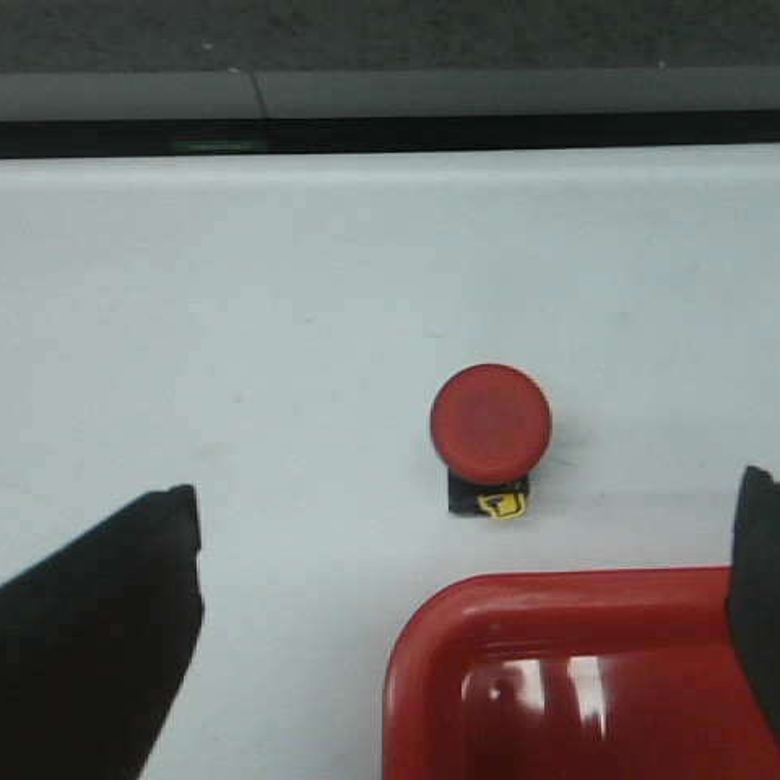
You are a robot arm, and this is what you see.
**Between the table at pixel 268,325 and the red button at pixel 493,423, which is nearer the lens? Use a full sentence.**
Depth-wise, of the red button at pixel 493,423 and the table at pixel 268,325, the nearer is the red button.

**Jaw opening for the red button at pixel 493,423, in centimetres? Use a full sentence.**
To grasp the red button at pixel 493,423, the gripper must open about 3.6 centimetres.

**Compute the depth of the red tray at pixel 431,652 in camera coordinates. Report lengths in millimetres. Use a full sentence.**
From the viewpoint of this photo, the red tray at pixel 431,652 is 254 millimetres away.

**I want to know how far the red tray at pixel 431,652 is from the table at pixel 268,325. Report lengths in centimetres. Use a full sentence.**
The distance of the red tray at pixel 431,652 from the table at pixel 268,325 is about 14.4 centimetres.

